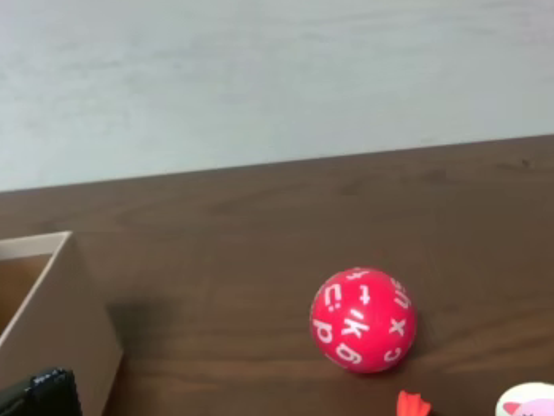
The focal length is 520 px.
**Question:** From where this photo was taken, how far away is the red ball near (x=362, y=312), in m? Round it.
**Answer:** 0.28 m.

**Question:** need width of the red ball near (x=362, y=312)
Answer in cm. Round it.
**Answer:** 6 cm.

